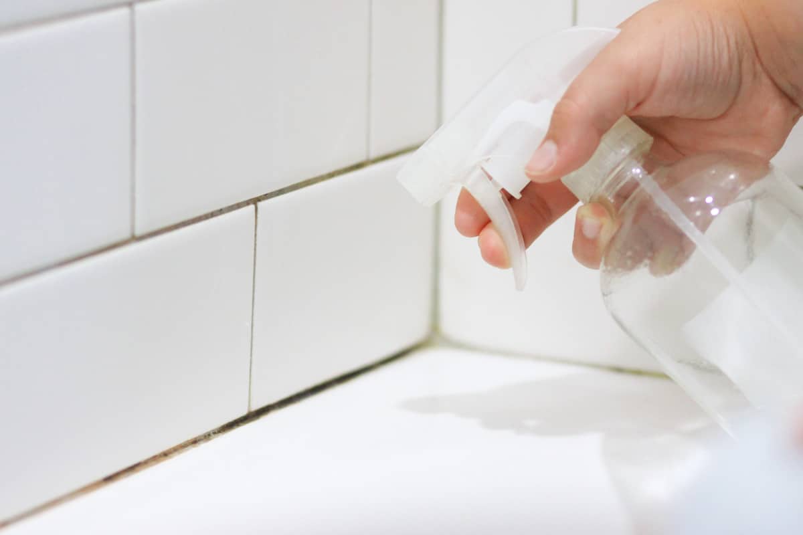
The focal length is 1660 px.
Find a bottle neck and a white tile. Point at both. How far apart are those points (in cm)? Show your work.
Bottle neck: pixel (622, 180), depth ~ 67.3 cm
White tile: pixel (338, 279), depth ~ 75.1 cm
Difference across the image ~ 12.5 cm
Depth difference = 75.1 - 67.3 = 7.8 cm
Total distance = sqrt(difference across the image**2 + depth difference**2) = sqrt(12.5**2 + 7.8**2) = 14.7 cm
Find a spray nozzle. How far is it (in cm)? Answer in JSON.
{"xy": [502, 134], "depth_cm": 63.2}
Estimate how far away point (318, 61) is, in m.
0.709
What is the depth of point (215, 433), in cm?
71.8
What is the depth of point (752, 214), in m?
0.696
